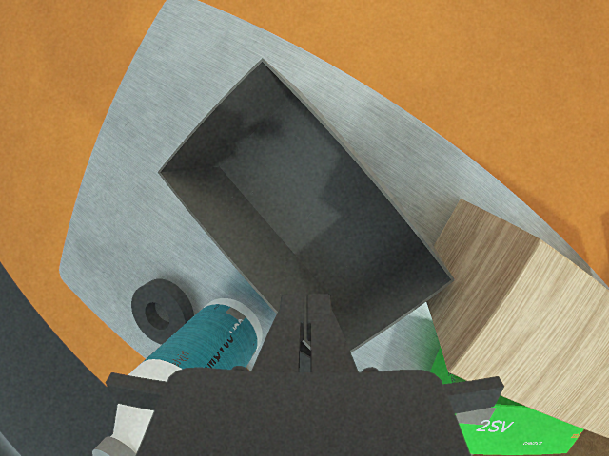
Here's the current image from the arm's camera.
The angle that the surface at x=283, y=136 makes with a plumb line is 90 degrees.
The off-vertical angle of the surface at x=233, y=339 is 0 degrees.
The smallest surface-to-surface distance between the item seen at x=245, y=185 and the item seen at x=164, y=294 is 4.7 inches.
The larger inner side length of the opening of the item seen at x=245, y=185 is 6.6 inches.
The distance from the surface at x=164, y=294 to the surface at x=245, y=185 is 5.5 inches.
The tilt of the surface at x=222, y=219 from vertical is 0 degrees.
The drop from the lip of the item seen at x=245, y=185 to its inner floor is 3.6 inches.
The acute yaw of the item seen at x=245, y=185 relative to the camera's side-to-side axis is 48 degrees.
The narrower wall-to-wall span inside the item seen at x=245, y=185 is 3.8 inches.
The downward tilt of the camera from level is 73 degrees.
